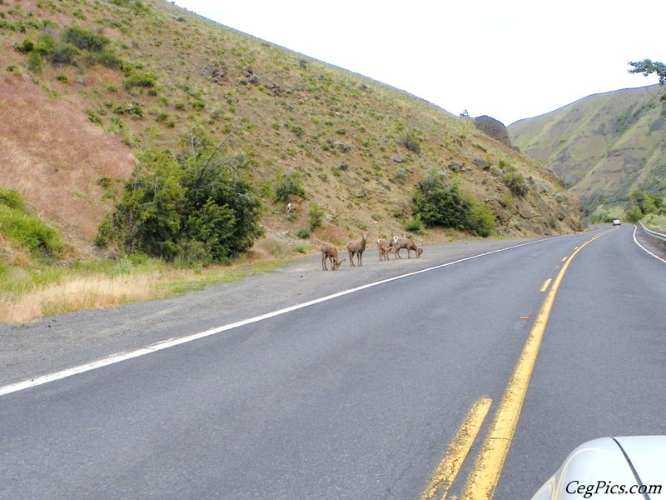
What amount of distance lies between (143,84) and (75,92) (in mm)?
6225

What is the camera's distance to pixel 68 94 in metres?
35.5

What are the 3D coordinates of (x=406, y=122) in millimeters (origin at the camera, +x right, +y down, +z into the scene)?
(7660, -13199, 63156)

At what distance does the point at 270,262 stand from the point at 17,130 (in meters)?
13.4

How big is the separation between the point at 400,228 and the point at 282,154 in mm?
9687

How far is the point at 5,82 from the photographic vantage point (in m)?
31.8

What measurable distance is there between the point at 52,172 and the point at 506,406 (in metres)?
24.3

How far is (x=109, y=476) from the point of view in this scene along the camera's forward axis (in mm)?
4156

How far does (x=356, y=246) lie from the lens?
2183cm

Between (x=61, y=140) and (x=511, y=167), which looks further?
(x=511, y=167)

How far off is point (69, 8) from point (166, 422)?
51.5 metres

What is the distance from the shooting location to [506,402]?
586cm

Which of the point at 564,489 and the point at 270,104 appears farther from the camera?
the point at 270,104

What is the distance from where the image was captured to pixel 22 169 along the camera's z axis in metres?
24.1

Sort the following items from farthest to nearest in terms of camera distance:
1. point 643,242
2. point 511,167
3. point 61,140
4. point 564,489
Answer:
1. point 511,167
2. point 643,242
3. point 61,140
4. point 564,489

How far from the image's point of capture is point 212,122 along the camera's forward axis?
135 feet

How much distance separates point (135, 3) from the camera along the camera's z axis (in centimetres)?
5675

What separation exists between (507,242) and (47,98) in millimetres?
30276

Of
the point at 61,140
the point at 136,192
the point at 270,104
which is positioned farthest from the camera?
the point at 270,104

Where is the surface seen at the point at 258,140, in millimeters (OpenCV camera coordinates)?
(-5178, -7608, 42219)

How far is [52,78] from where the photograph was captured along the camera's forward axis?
36625 millimetres

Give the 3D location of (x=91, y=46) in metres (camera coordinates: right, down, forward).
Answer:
(-16.91, -14.28, 42.62)
